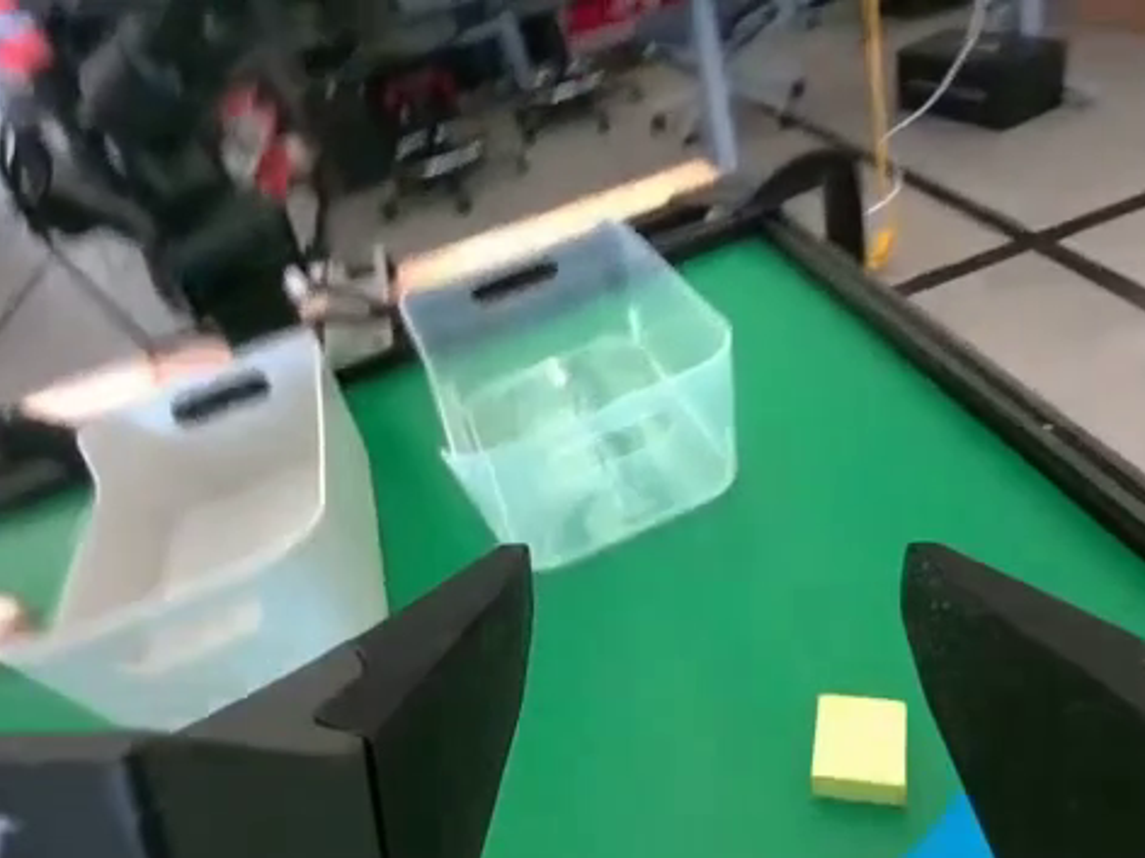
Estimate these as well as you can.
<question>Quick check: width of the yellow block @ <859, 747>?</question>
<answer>approximately 29 millimetres</answer>
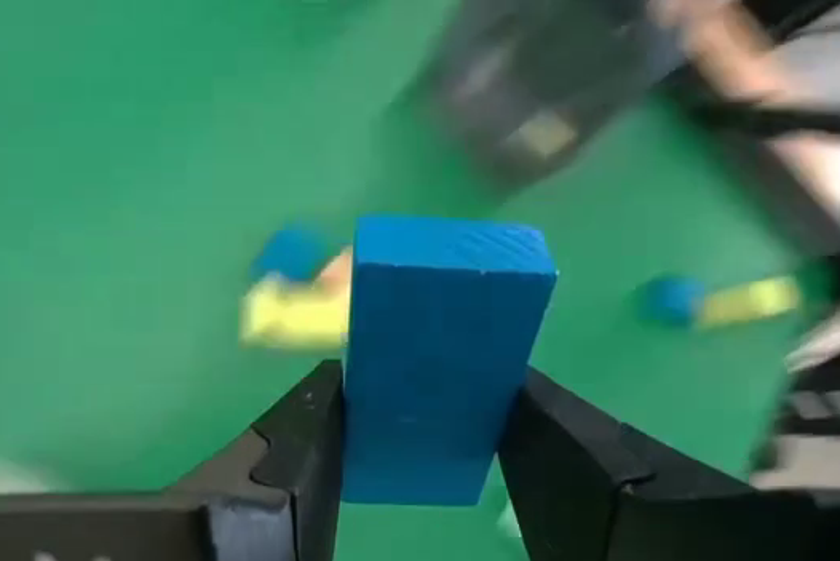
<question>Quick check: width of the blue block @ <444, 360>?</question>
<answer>approximately 30 millimetres</answer>
